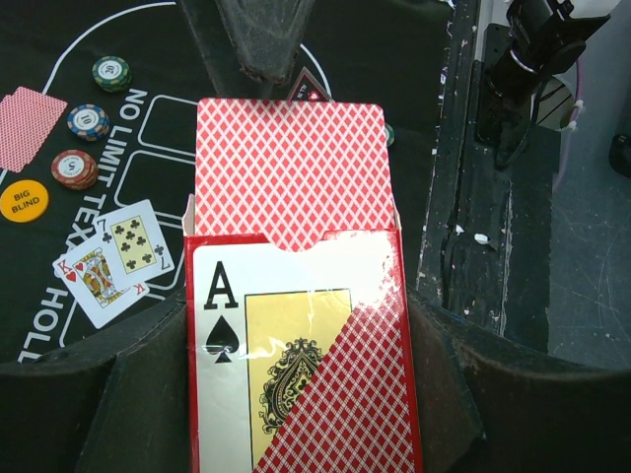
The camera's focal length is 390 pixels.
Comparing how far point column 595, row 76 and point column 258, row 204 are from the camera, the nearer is point column 258, row 204.
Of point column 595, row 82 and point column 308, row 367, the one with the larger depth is point column 595, row 82.
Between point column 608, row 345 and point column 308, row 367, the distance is 19 inches.
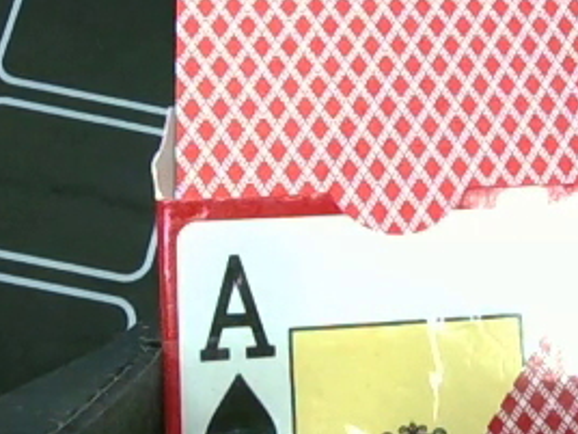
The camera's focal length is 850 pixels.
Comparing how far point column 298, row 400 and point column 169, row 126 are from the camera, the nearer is point column 298, row 400.
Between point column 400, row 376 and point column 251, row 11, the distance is 2 inches.
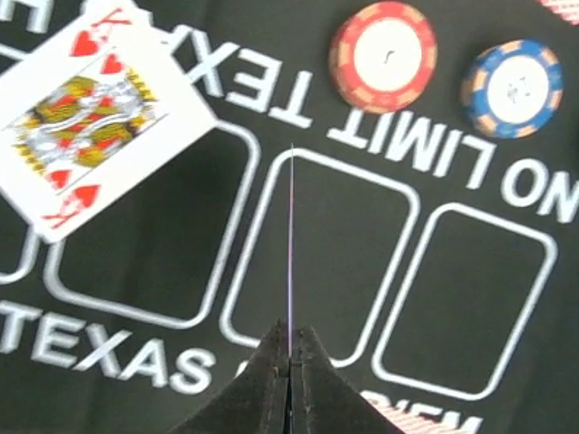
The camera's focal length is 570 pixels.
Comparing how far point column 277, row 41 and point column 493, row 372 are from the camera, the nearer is point column 277, row 41.
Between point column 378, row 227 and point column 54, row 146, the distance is 6 inches.
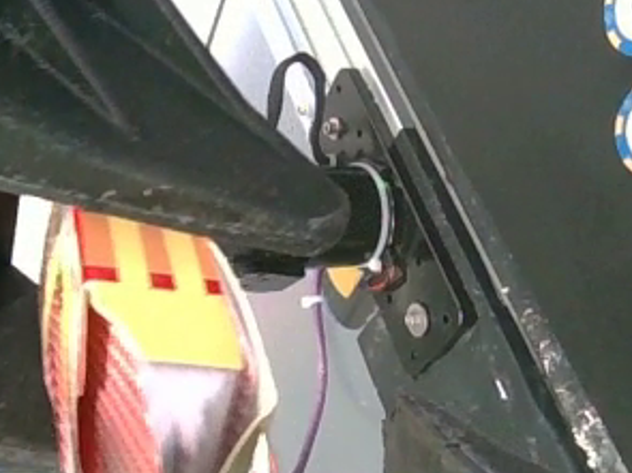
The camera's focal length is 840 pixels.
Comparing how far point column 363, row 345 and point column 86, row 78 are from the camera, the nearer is point column 86, row 78.
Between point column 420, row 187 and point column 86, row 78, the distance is 15 inches.
